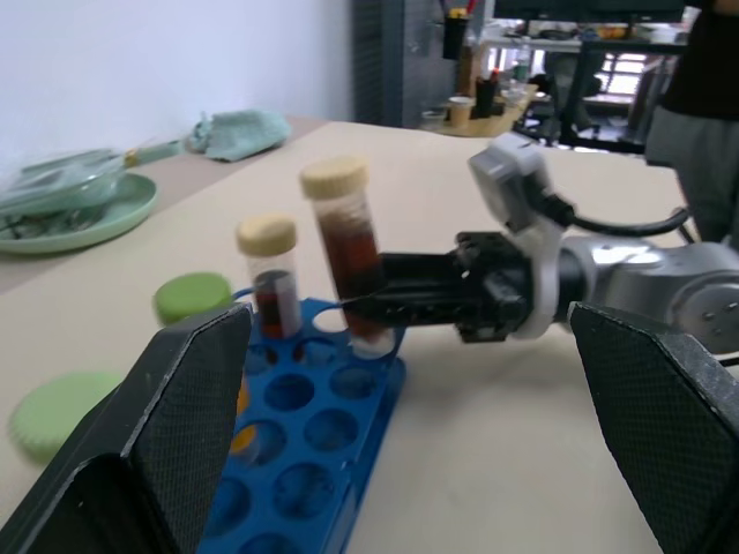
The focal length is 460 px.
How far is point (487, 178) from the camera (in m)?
0.236
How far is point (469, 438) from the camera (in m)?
0.274
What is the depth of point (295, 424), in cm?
23.0
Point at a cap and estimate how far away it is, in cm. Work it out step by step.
Position in the image: (329, 179)
Opposite edges: (303, 187), (368, 169)
Apparent size = sqrt((368 - 303)**2 + (187 - 169)**2) = 67 px
True size ~ 3.2 cm
Distance from the camera = focal length * true size / apparent size = 460 * 3.2 / 67 = 22.0 cm
